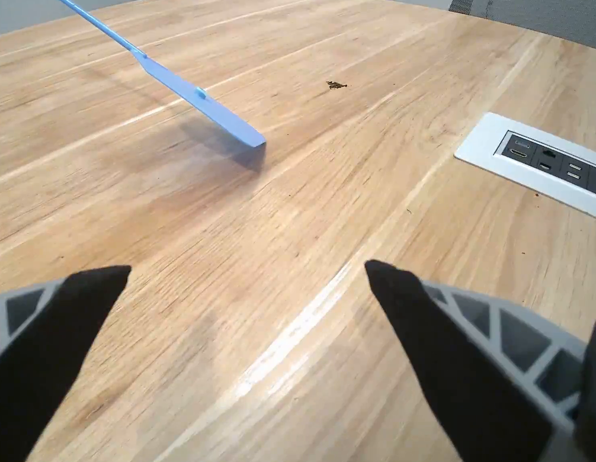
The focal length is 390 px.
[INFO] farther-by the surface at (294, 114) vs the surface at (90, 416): 8.9 inches
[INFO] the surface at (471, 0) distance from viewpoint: 36.7 inches
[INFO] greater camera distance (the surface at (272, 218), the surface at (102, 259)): The surface at (272, 218)
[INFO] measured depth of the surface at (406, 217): 11.5 inches
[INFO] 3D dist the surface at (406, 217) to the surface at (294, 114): 6.8 inches
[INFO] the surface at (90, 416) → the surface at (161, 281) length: 3.3 inches
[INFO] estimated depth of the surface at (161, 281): 9.2 inches
